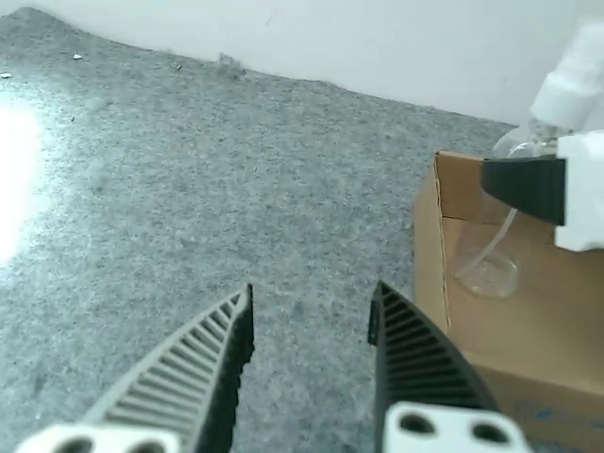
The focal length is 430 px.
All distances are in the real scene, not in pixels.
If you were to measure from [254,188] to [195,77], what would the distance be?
0.569 ft

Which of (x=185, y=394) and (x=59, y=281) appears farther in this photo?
(x=59, y=281)

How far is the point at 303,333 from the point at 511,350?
4.55 inches

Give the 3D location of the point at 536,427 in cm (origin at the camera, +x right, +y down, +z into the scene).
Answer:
(10.7, 9.0, 19.3)

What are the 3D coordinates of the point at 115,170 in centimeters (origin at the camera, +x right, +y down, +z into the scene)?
(-13.6, -4.3, 31.4)

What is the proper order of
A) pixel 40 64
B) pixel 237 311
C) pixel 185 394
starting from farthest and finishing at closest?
pixel 40 64
pixel 237 311
pixel 185 394

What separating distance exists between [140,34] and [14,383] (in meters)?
0.37

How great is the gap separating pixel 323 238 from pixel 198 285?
87mm

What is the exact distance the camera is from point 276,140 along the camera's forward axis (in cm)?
35.8

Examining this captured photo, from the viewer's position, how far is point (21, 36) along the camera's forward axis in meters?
0.43

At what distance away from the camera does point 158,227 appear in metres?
0.28

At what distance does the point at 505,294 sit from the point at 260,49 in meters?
0.32

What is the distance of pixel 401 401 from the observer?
0.269 feet

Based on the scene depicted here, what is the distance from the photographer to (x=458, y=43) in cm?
38.0

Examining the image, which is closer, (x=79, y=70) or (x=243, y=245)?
(x=243, y=245)

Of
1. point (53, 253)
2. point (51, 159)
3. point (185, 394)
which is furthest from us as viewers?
point (51, 159)

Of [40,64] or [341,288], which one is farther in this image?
[40,64]

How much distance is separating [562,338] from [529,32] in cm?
25.9

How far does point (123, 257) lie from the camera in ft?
0.85

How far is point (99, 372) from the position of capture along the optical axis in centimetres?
20.9

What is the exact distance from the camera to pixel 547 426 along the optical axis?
0.623ft

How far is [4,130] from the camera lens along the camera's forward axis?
33.6 cm

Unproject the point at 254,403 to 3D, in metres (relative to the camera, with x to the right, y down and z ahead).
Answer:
(-0.022, 0.084, 0.205)
